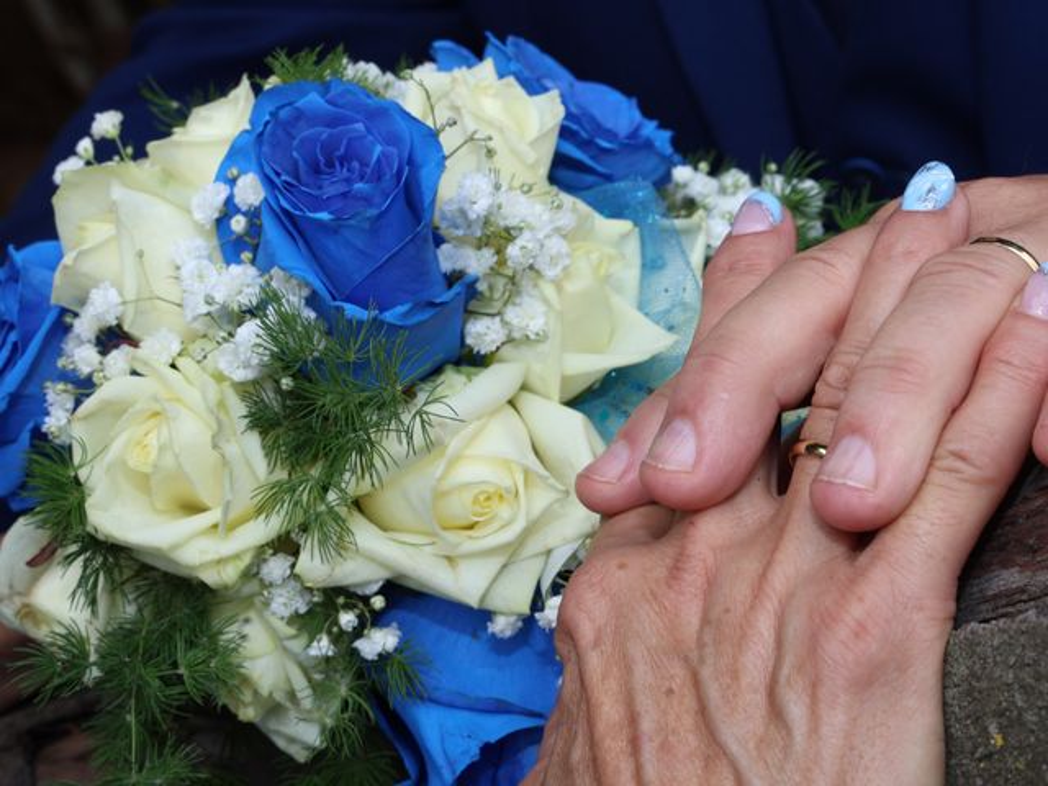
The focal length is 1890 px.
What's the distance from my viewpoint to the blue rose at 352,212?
The depth is 14.9 inches.

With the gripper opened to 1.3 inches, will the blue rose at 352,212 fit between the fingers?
Nope

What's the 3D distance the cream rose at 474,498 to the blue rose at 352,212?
Around 2.5 inches, point to point.

